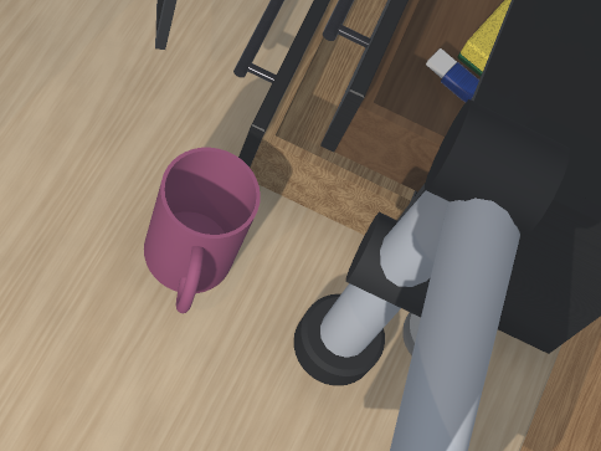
* **depth at point (294, 173):** 95.8 cm.
* **the plug at (453, 75) distance from the mug at (204, 206):** 22.9 cm.
* **the plug at (453, 75) depth from viewpoint:** 94.3 cm.
* **the mug at (204, 206) depth from viewpoint:** 96.9 cm.
